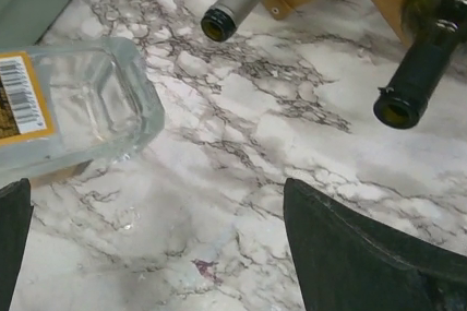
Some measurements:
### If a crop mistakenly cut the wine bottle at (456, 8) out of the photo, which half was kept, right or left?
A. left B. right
A

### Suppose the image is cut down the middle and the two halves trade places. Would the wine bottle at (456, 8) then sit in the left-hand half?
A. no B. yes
B

